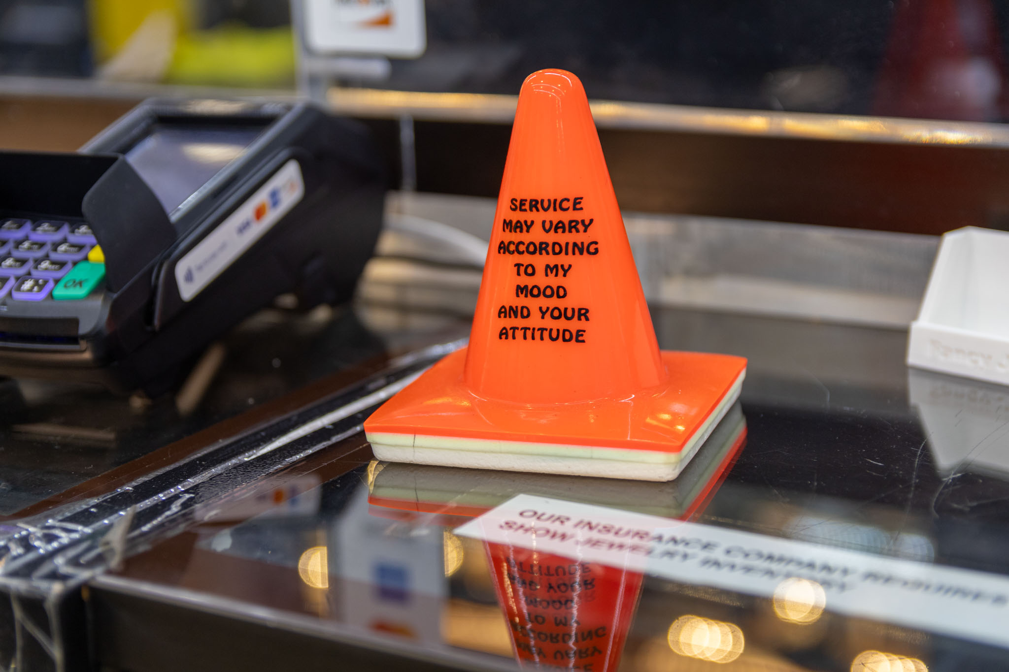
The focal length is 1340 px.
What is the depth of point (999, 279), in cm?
52.8
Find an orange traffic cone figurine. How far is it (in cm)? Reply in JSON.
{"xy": [558, 330], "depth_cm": 43.6}
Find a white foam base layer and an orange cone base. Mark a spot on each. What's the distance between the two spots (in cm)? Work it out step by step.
White foam base layer: at (549, 452), depth ≈ 41.5 cm
Orange cone base: at (558, 427), depth ≈ 41.9 cm
Offset in the image plane ≈ 0.8 cm
Depth offset = 41.9 - 41.5 = 0.4 cm
Distance = √(offset in the image plane² + depth offset²) = √(0.8² + 0.4²) = 0.9 cm
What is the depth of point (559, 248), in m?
0.435
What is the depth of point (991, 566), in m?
0.359
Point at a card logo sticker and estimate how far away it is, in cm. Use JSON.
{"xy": [239, 231], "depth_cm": 51.3}
